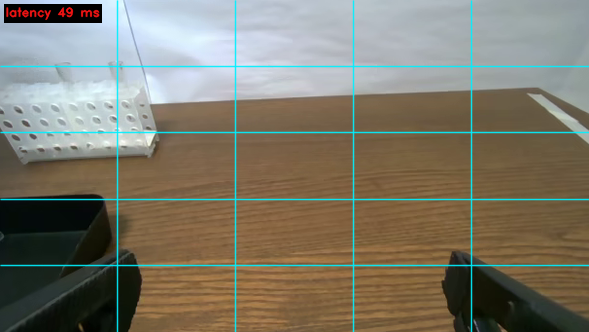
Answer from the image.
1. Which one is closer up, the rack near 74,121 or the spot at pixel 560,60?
The rack near 74,121, I think.
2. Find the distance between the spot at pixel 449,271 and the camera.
I'd estimate 9.7cm.
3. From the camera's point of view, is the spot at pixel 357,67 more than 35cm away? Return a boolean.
True
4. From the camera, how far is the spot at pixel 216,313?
Somewhere near 25.5cm.
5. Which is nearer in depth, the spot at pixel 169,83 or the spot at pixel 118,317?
It's the spot at pixel 118,317.
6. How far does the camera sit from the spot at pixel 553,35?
Close to 59.0cm.
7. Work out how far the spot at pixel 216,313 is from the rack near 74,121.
Straight line: 32.3cm.
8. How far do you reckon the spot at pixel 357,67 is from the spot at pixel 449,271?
It comes to 54.8cm.
